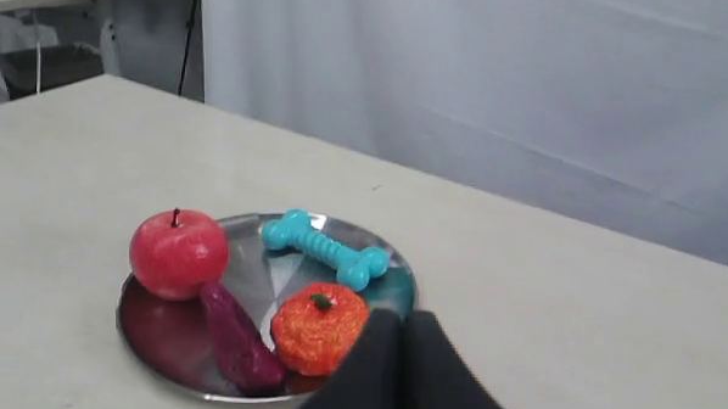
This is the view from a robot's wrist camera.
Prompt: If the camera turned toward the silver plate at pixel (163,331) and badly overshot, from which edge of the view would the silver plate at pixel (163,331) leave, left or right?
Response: Right.

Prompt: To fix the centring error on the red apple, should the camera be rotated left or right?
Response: Left.

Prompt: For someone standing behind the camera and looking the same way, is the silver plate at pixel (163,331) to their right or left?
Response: Left.

